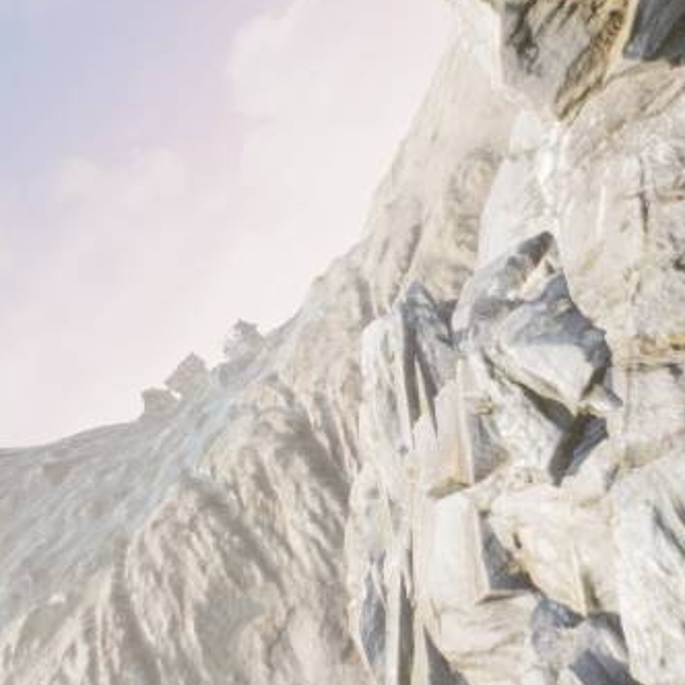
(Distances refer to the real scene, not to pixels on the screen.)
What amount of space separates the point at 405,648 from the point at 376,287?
29310 mm

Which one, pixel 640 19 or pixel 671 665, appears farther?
pixel 640 19

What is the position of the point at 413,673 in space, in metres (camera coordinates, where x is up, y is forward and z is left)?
(-13.31, 24.98, -2.83)

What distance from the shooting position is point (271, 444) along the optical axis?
44509 mm

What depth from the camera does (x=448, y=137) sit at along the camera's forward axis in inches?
2218

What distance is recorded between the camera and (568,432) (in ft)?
66.8

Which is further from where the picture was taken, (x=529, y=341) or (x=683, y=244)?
(x=529, y=341)

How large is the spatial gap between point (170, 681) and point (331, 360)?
23.6m

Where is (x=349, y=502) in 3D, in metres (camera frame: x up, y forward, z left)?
(-8.84, 35.04, -0.33)

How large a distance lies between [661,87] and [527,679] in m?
18.0

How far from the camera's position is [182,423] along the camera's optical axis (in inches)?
3076

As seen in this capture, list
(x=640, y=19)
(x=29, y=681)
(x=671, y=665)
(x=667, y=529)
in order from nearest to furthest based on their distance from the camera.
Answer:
(x=671, y=665)
(x=667, y=529)
(x=640, y=19)
(x=29, y=681)

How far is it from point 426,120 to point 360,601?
179 feet

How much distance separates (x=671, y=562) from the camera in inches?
633

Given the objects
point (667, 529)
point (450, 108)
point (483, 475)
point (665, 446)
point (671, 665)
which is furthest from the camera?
point (450, 108)

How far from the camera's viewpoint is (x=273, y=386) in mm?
55068

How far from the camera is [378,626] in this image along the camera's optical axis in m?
27.6

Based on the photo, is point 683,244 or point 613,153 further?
point 613,153

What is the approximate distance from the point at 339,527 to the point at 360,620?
6.61m

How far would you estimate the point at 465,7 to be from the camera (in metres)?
24.0

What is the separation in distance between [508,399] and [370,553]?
40.4ft

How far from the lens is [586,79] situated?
2233 cm

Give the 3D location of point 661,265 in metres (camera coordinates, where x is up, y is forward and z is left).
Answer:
(1.91, 18.75, -8.53)
